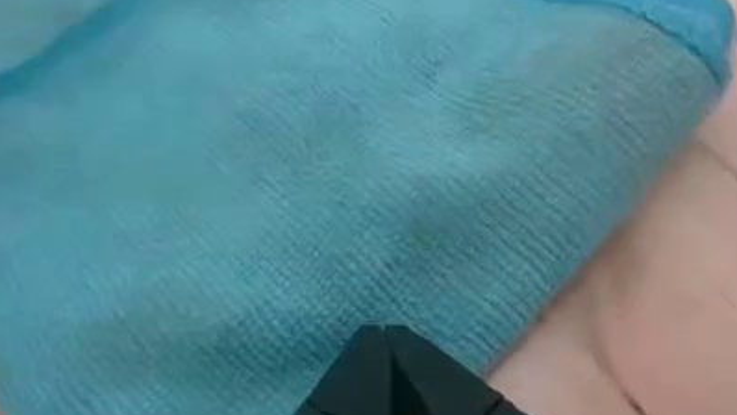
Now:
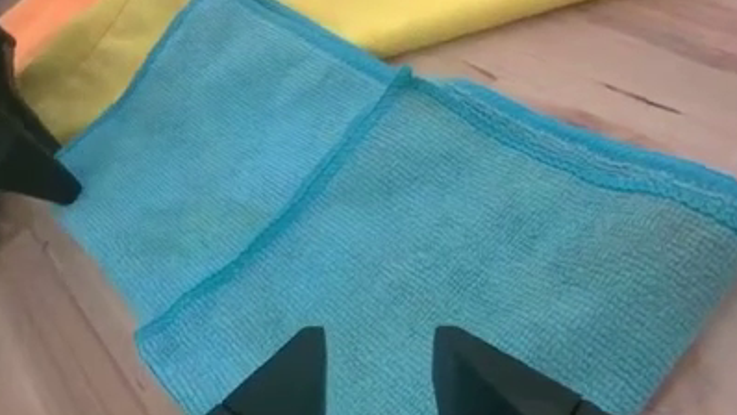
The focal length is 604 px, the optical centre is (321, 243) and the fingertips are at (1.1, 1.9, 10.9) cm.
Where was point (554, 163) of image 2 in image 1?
out of view
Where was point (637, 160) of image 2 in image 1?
out of view
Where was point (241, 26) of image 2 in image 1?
out of view
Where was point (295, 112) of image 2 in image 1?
out of view
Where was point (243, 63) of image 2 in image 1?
out of view
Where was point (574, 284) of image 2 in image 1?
[481, 128]
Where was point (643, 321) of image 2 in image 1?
[564, 182]
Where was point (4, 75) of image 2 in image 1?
out of view
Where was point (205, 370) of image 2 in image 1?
out of view
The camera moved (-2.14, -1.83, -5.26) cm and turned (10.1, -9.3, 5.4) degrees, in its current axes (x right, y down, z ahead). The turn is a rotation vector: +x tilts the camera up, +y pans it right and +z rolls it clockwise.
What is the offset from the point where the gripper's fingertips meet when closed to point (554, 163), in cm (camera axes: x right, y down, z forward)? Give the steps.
In image 1: out of view, so can't triangulate
Depth by eye ≈ 20.1 cm
Right of the camera = (x - centre x) * depth / focal length = (554 - 321) * 20.1 / 604 = 7.8 cm
Down from the camera = (y - centre y) * depth / focal length = (163 - 243) * 20.1 / 604 = -2.7 cm
Offset = (right, down, depth) - fingertips = (7.8, -2.7, 20.1) - (1.1, 1.9, 10.9) = (6.7, -4.6, 9.2) cm
Between the fingers? no
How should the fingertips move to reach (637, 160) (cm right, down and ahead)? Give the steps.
In image 1: out of view, so can't triangulate
Depth by eye ≈ 18.5 cm
Right of the camera = (x - centre x) * depth / focal length = (637 - 321) * 18.5 / 604 = 9.7 cm
Down from the camera = (y - centre y) * depth / focal length = (160 - 243) * 18.5 / 604 = -2.5 cm
Offset = (right, down, depth) - fingertips = (9.7, -2.5, 18.5) - (1.1, 1.9, 10.9) = (8.6, -4.4, 7.6) cm
Between the fingers? no
